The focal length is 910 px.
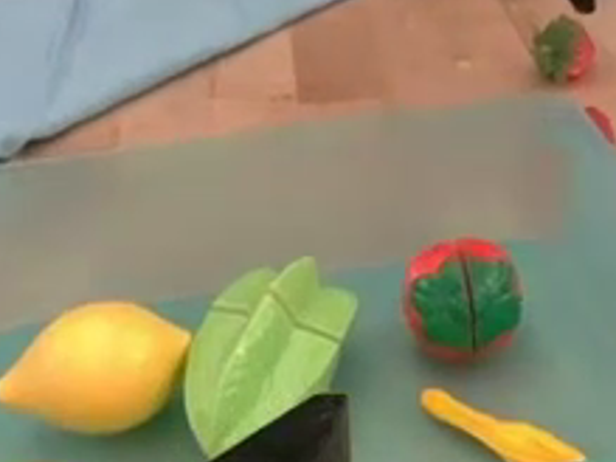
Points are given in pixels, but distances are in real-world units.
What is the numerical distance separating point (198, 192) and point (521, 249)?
5.40 inches

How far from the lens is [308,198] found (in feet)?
1.217

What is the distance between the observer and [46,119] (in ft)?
1.647

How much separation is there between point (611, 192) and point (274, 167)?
130mm

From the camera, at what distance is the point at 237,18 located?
0.596m

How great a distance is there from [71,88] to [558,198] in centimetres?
28.5

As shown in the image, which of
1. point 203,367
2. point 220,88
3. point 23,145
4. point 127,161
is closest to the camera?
point 203,367

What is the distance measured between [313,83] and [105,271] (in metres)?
0.205

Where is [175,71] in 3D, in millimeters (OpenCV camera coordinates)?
(-73, -90, 546)

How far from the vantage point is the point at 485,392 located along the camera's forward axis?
31.9cm

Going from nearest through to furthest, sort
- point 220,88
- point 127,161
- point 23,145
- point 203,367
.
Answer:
1. point 203,367
2. point 127,161
3. point 23,145
4. point 220,88

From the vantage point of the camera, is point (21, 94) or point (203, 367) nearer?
point (203, 367)

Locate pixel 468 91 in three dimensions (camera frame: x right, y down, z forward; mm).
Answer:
(91, -78, 508)

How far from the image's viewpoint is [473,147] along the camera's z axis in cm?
37.2

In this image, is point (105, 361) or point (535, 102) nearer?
point (105, 361)

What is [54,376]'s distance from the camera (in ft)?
0.994

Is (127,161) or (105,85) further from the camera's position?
(105,85)

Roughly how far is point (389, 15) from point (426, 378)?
0.336 meters

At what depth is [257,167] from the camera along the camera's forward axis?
36.1cm

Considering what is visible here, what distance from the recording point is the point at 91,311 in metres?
0.315

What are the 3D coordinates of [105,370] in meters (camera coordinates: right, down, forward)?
(-0.063, 0.045, 0.302)

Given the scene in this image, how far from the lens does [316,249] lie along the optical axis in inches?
15.09

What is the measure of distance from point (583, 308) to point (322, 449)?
0.283m
